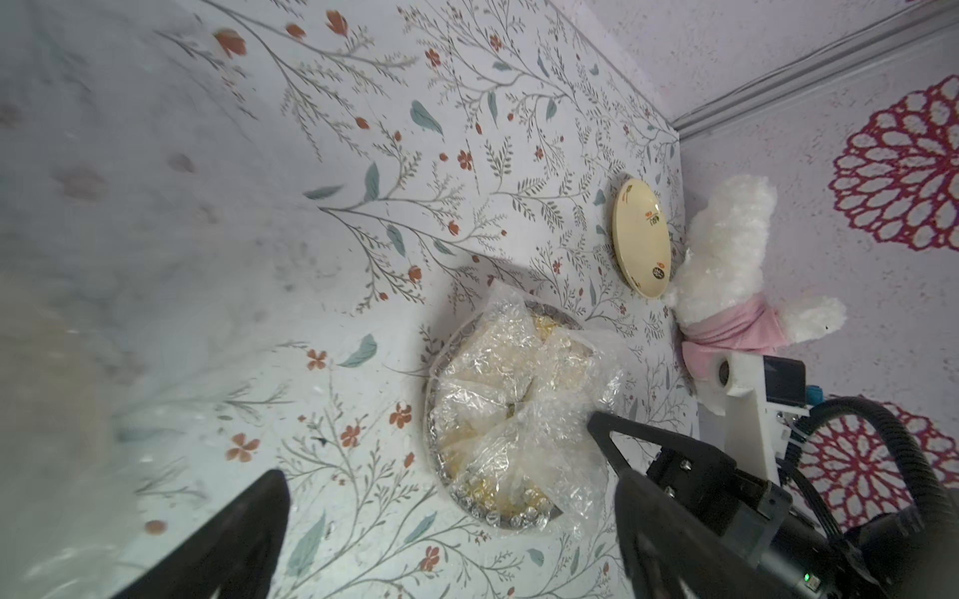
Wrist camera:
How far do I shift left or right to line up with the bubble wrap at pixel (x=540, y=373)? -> right: 0.060 m
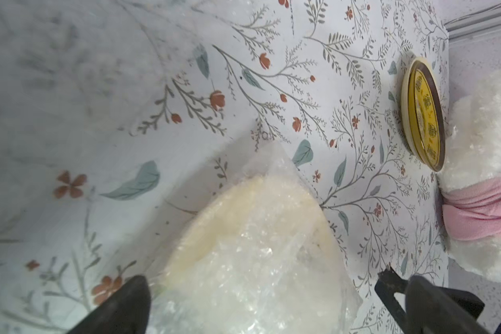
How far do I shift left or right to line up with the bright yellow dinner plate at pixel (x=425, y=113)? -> right: 0.225 m
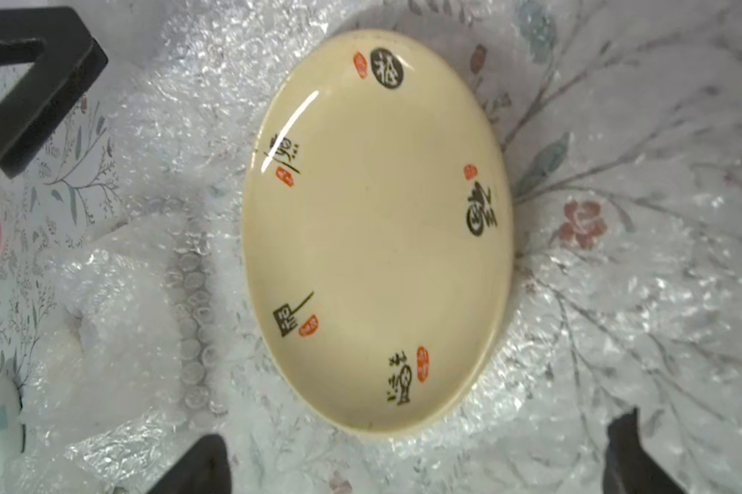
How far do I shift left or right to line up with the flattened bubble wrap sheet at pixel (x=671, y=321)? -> right: 0.073 m
